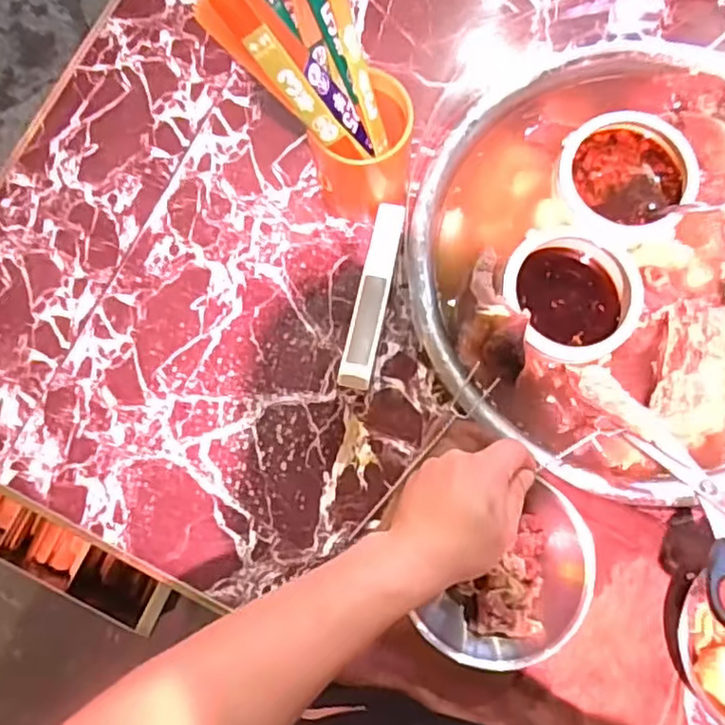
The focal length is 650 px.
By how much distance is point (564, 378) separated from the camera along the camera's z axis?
1.927 feet

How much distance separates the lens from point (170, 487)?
58.3 centimetres

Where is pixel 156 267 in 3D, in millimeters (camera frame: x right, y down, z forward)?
(-198, -91, 619)

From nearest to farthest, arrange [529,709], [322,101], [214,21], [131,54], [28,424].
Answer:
[214,21], [322,101], [529,709], [28,424], [131,54]

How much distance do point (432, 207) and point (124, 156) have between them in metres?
0.309

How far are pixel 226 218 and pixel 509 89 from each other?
0.308m

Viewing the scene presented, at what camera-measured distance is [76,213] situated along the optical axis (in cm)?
63.2

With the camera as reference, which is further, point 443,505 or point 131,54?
point 131,54

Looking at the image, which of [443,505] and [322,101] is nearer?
[443,505]

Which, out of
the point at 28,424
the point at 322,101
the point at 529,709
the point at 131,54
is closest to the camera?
the point at 322,101

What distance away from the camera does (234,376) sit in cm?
59.8

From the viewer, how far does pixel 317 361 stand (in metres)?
0.599

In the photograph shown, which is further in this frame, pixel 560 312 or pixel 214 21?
pixel 560 312

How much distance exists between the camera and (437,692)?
0.539 metres

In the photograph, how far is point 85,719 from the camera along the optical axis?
0.323 m

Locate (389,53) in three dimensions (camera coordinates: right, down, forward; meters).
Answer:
(0.027, -0.313, 0.655)

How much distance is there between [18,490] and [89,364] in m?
0.128

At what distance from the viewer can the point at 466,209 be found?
0.633 m

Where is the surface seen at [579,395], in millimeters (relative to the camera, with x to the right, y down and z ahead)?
(192, 29, 575)

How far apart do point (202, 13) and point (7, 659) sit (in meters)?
1.357

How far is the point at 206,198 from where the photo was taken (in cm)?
63.0

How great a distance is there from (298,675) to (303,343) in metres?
0.306

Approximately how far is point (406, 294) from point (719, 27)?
1.407 ft
